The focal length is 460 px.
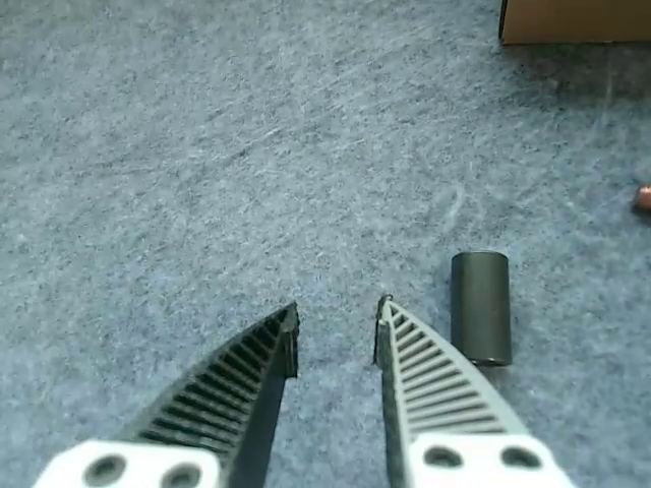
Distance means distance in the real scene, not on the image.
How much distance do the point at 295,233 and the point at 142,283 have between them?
6.7 centimetres

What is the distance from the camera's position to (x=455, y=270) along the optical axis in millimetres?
149

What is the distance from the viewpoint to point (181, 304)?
18.1cm

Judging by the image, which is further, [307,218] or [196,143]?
[196,143]

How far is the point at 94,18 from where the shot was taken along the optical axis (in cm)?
25.6

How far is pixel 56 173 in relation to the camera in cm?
22.2

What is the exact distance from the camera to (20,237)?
214mm

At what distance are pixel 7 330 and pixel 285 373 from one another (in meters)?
0.148

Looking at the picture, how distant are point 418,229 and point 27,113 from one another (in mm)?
214

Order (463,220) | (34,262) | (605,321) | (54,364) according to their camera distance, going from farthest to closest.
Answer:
(34,262) → (54,364) → (463,220) → (605,321)

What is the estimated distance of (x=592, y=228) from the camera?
0.153m

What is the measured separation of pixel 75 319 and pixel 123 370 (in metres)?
0.034

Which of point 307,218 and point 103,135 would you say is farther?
point 103,135

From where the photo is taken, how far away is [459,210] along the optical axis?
0.544 feet

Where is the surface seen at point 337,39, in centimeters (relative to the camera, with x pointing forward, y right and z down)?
(20.8, 0.5, -9.2)

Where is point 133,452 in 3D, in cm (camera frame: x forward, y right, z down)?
(7.5, -3.1, 3.4)

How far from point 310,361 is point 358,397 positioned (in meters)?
0.020

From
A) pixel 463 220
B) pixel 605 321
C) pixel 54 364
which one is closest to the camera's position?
pixel 605 321

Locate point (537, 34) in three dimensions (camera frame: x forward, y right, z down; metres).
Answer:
(0.177, 0.082, -0.081)

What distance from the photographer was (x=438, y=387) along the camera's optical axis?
9.5 cm

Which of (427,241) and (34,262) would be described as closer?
(427,241)

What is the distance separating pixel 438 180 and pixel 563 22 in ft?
0.241

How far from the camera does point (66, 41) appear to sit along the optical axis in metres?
0.255
